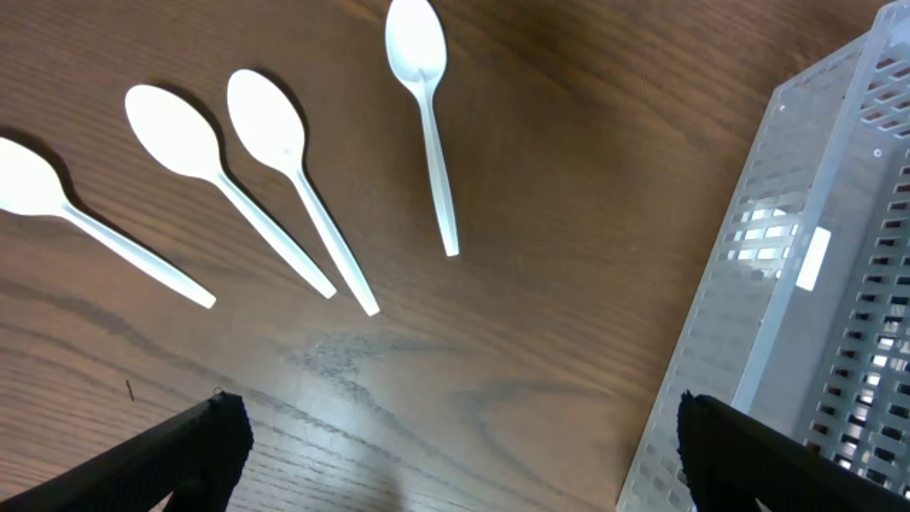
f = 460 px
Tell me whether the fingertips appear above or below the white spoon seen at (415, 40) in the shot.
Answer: Below.
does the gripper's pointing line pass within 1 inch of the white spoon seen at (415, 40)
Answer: No.
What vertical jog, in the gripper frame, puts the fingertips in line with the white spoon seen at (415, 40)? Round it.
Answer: Up: 3 inches.
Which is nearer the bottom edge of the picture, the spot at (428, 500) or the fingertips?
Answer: The spot at (428, 500).
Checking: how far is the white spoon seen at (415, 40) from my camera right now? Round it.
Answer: About 11 inches.
